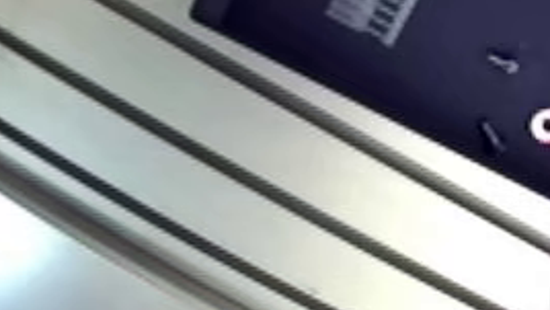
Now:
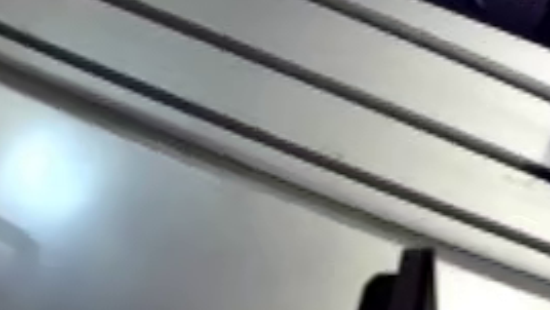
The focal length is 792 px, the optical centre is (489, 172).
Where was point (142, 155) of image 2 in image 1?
[86, 255]
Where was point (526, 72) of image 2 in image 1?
[541, 229]
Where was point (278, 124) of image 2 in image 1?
[245, 247]
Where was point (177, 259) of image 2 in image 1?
out of view
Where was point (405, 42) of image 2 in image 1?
[403, 176]
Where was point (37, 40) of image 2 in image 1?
out of view
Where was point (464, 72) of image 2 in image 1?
[469, 219]
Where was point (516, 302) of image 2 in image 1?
out of view
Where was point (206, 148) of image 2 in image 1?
[162, 261]
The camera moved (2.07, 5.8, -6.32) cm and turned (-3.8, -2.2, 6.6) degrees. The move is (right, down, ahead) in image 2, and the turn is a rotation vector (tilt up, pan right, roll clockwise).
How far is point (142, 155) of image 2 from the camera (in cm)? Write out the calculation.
In image 1: (86, 255)
Lens distortion: too large to triangulate
Estimated depth ~ 47.9 cm
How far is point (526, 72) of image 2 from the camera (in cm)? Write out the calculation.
In image 1: (541, 229)
Lens distortion: small
Corrected for the turn = (541, 229) rotated by (3.8, 2.2, -6.6) degrees = (575, 168)
Shift in y = 168 - 72 = 96 px
Pixels from centre = 168 - 172 = -4 px
Depth = (focal length * move down - pixels from centre * move ahead) / shift = (792 * 5.8 - (-4) * (-6.32)) / 96 = (4593.6 - 25.28) / 96 = 4568.32 / 96 = 47.6 cm
